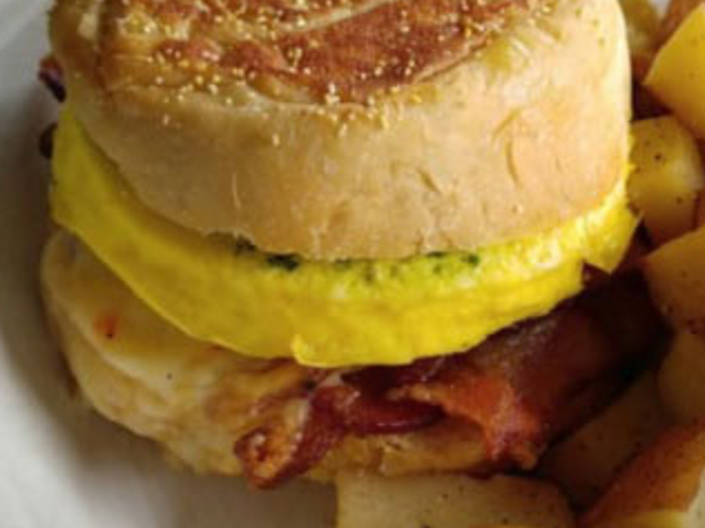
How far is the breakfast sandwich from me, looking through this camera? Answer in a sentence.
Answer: I'd estimate 30.3 cm.
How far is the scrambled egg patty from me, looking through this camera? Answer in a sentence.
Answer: I'd estimate 31.7 cm.
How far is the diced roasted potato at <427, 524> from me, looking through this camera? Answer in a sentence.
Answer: I'd estimate 32.4 cm.
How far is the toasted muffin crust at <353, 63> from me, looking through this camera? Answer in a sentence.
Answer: I'd estimate 31.0 cm.
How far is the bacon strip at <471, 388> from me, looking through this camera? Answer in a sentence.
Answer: I'd estimate 33.2 cm.
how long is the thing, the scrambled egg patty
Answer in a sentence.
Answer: It's 8.9 cm long.
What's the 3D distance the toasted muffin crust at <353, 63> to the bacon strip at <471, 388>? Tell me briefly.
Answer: About 5.8 cm apart.
